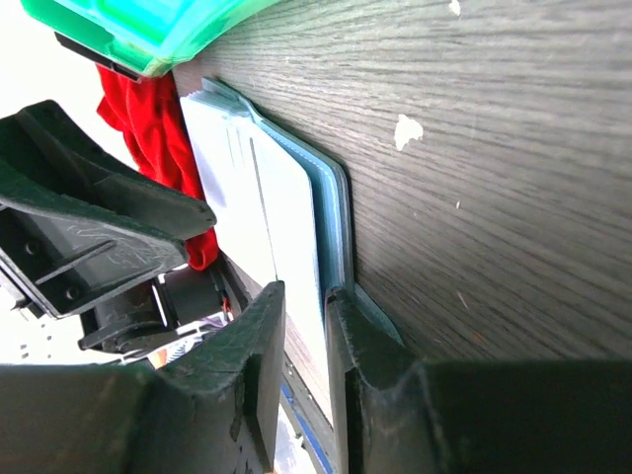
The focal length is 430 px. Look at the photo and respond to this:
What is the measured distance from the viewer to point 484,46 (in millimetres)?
65

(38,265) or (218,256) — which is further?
(218,256)

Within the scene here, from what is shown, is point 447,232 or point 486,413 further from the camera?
point 447,232

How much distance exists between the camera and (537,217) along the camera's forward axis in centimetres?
6.5

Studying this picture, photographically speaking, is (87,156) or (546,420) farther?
(87,156)

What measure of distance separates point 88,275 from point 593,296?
0.735 feet

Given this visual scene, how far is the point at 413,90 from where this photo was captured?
0.274 feet

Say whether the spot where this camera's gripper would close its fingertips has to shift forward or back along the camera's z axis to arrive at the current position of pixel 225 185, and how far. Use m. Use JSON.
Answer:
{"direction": "forward", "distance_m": 0.112}

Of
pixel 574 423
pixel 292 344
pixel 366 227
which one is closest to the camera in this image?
pixel 574 423

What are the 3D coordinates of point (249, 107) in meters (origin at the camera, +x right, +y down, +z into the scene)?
(-0.028, -0.055, 0.182)

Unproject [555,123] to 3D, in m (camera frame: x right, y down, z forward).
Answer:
(0.032, -0.015, 0.058)

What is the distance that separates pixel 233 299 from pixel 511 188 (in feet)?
1.329

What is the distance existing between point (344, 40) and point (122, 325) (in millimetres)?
393

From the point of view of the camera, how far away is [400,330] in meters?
0.123

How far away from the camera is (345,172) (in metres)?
0.123

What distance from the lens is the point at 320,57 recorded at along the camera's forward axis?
0.115 meters

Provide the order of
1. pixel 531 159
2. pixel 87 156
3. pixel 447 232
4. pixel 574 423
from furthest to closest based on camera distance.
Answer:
pixel 87 156 → pixel 447 232 → pixel 531 159 → pixel 574 423

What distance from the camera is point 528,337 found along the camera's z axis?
75 mm

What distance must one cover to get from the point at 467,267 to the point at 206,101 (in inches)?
7.33

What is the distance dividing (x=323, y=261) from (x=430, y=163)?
7.2cm

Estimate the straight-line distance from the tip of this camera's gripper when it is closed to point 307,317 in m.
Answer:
0.049

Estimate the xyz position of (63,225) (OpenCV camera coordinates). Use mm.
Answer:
(-123, -6, 205)

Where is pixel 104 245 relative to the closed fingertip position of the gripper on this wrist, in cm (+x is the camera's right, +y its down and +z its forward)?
(-9.8, -1.6, 5.6)

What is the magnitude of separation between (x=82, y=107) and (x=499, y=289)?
2.258ft

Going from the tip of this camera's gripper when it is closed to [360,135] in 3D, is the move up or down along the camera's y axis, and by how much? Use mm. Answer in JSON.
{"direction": "up", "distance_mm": 45}

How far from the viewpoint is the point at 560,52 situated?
0.054 metres

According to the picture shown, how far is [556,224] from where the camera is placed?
63 millimetres
